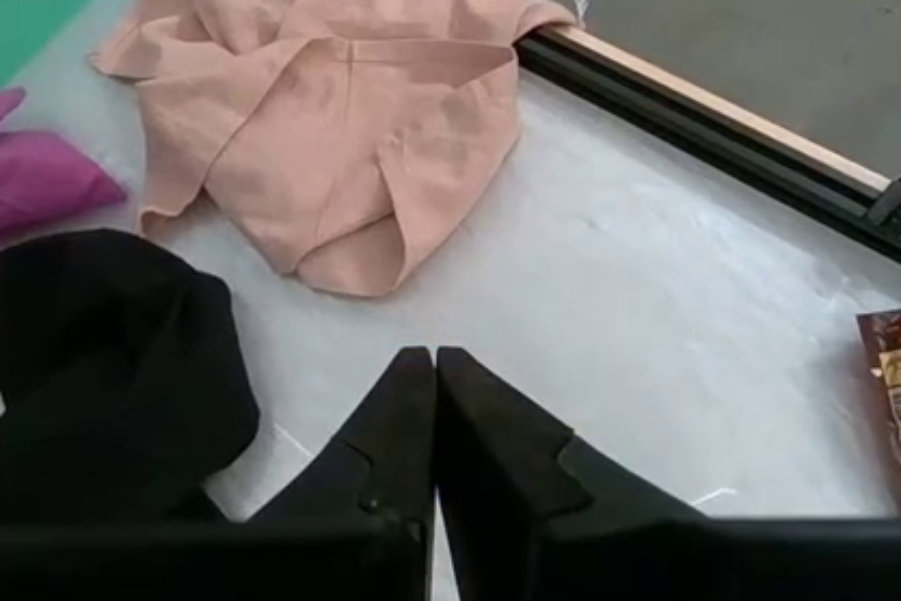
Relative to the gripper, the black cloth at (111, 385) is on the left.
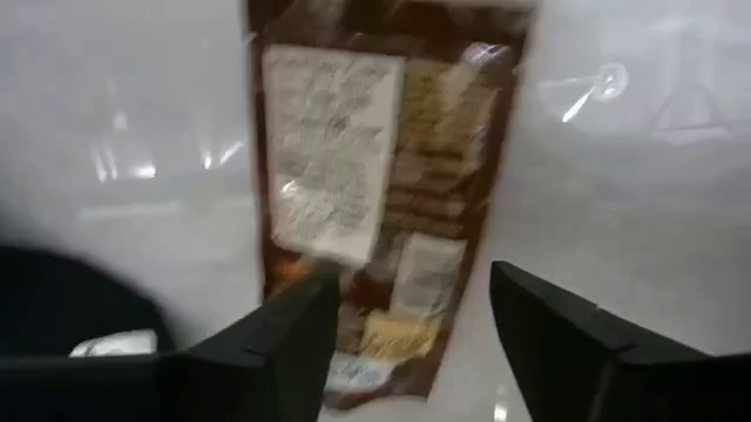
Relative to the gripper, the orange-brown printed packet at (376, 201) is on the left.
